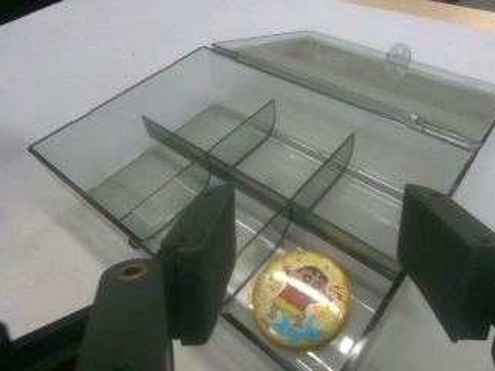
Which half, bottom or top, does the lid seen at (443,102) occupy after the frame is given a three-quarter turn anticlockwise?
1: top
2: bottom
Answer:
2
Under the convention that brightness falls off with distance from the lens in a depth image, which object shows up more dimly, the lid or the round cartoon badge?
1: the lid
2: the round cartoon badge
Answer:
1
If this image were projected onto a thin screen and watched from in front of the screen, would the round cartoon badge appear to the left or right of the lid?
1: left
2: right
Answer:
1
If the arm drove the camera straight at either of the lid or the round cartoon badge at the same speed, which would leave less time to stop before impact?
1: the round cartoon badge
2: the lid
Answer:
1
